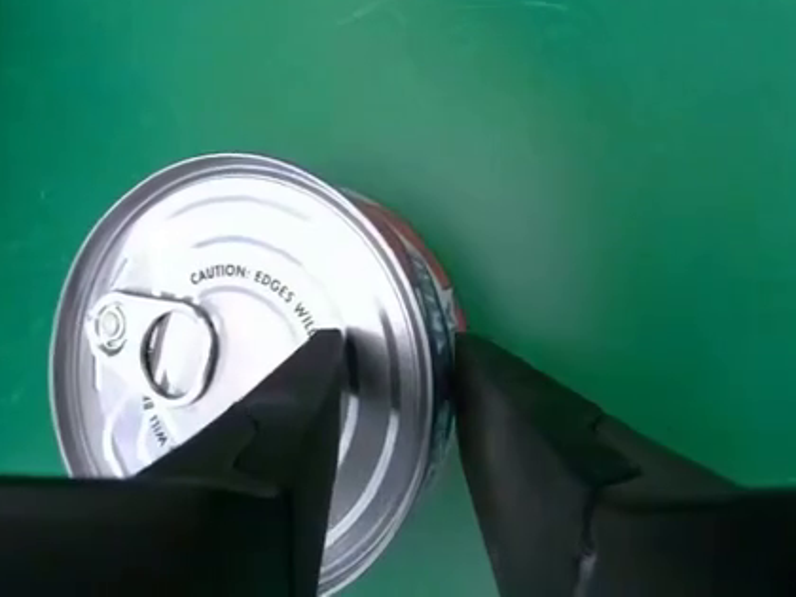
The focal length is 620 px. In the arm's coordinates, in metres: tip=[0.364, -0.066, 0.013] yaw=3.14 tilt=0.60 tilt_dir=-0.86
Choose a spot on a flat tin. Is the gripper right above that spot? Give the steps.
Flat tin: pixel (241, 351)
Going straight down, the gripper lands at: (396, 368)
Offset right in the image ≈ -0.027 m
Offset up in the image ≈ 0.003 m
Image right, in the arm's axes = (cos(yaw), sin(yaw)) = (cos(3.14), sin(3.14)) = (-1.000, 0.002)
Image up, in the arm's axes = (-sin(yaw), cos(yaw)) = (-0.002, -1.000)
Move = offset right · image right + offset up · image up = -0.027 · (-1.000, 0.002) + 0.003 · (-0.002, -1.000) = (0.027, -0.003) m
Target = tip + move = (0.364, -0.066) + (0.027, -0.003) = (0.391, -0.069) m
Length of the move = √(0.027² + (-0.003)²) = 0.027 m
Lined up (within 0.02 m)? 0.027 ≥ 0.02, so no
